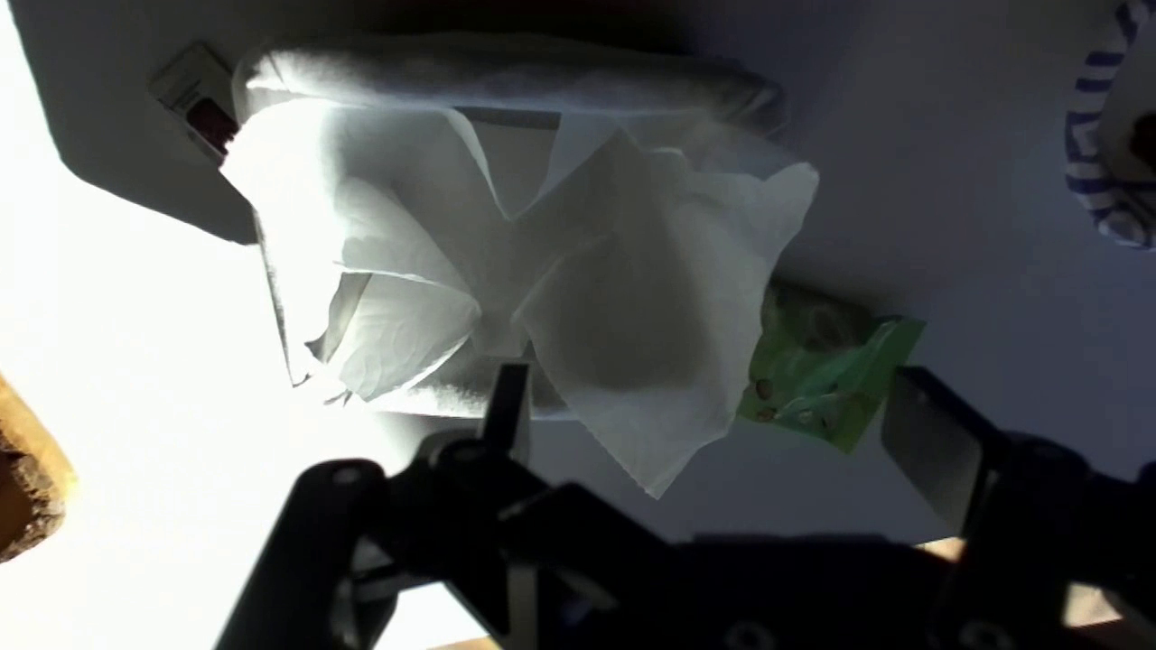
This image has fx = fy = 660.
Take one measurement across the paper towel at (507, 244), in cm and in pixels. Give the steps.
Physical span ≈ 19.5 cm
Opposite edges: (228, 155), (759, 325)
Apparent span = √((759 − 228)² + (325 − 155)²) = 558 px
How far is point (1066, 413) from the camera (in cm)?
39.6
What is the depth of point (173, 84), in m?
0.290
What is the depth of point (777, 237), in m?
0.241
